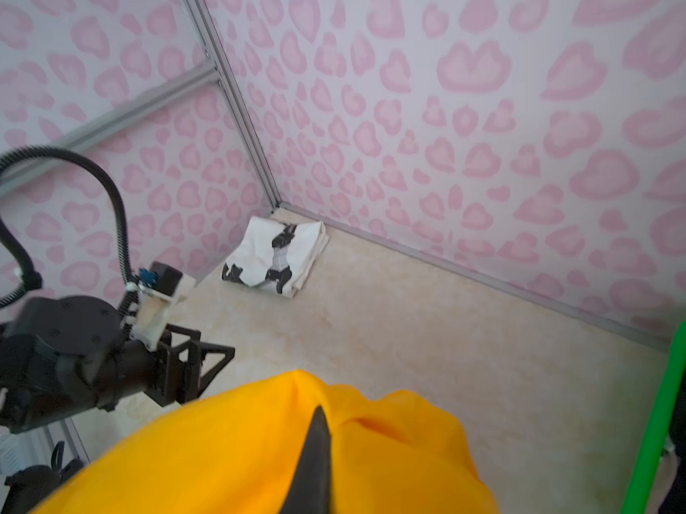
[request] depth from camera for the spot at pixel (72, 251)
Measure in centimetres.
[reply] 59 cm
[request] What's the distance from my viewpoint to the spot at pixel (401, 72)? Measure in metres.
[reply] 0.48 m
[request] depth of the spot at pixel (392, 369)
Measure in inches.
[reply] 21 in
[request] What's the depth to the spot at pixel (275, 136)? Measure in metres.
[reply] 0.76 m
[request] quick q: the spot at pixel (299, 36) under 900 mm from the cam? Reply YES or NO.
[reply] YES
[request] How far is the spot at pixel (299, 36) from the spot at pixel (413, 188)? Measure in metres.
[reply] 0.35 m
